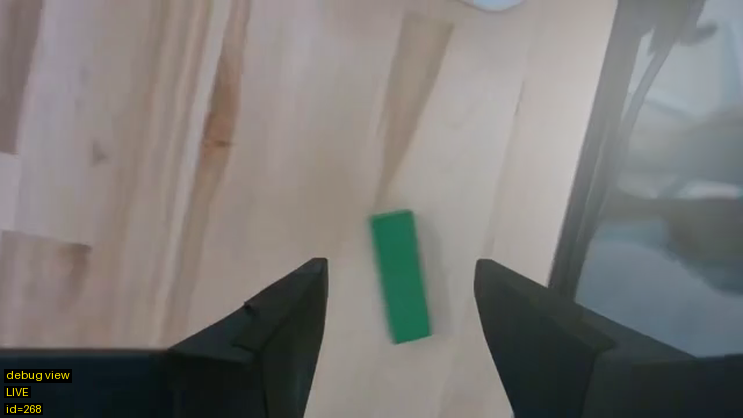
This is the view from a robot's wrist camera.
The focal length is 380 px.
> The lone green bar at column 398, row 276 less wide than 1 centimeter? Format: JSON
{"answer": false}
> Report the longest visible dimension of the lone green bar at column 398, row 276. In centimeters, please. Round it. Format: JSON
{"answer_cm": 8}
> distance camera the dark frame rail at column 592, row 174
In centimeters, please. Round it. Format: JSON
{"answer_cm": 25}
